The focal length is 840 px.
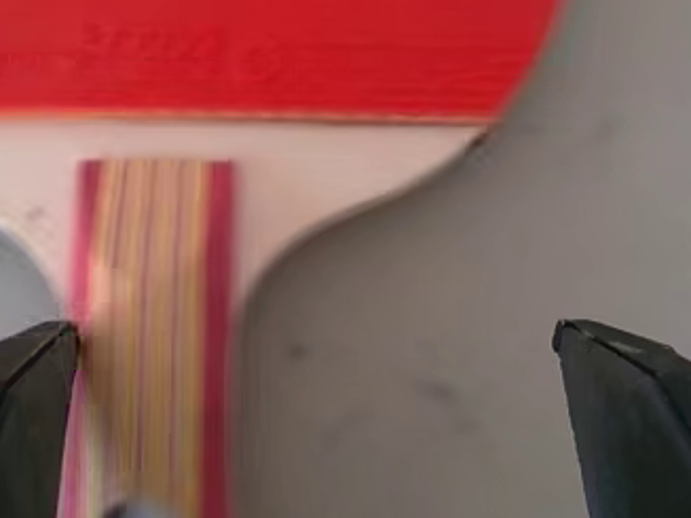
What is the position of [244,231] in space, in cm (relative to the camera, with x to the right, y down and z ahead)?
(-1.6, -0.4, 12.9)

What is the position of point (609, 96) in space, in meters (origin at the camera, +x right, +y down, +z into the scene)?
(0.046, -0.028, 0.153)

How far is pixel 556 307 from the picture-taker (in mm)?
141

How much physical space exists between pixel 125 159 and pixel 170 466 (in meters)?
0.05

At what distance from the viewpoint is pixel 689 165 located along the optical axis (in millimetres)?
151

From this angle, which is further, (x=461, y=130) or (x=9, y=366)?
(x=461, y=130)

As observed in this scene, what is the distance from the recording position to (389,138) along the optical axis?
0.14 metres

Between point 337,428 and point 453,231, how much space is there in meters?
0.04

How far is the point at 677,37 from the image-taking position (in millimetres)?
157

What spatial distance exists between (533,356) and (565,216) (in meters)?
0.03

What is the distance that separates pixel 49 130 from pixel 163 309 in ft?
0.12

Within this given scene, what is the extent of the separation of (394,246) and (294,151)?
23mm

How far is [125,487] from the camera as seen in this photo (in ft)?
0.37

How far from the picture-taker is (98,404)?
0.12m

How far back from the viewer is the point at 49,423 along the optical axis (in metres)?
0.10

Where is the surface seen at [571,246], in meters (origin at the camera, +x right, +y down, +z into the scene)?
(0.037, -0.002, 0.144)

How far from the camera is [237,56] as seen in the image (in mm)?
137

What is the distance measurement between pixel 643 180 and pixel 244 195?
69mm

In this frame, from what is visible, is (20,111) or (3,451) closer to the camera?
(3,451)

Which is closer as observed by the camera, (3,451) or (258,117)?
(3,451)

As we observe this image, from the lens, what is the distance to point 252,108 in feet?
0.44
